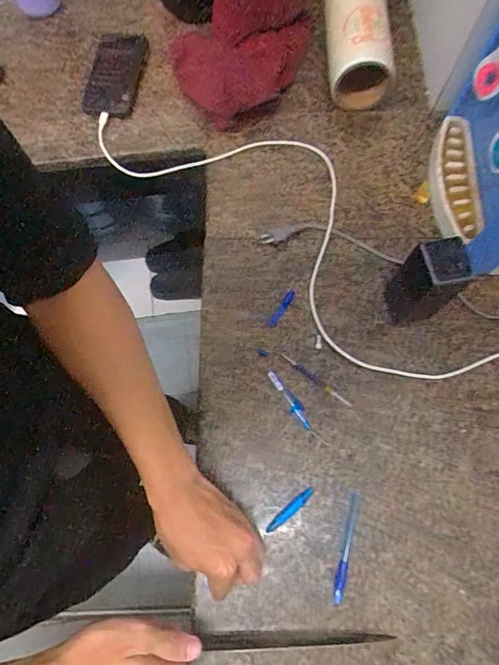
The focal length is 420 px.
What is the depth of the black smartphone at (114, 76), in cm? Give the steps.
Edge pixels: (117, 33), (96, 117)
True size across the view ≈ 14.4 cm
Apparent size = sqrt((117 - 96)^2 + (117 - 33)^2) = 87 px
Depth = focal length * true size / apparent size = 420 * 14.4 / 87 = 69.5 cm
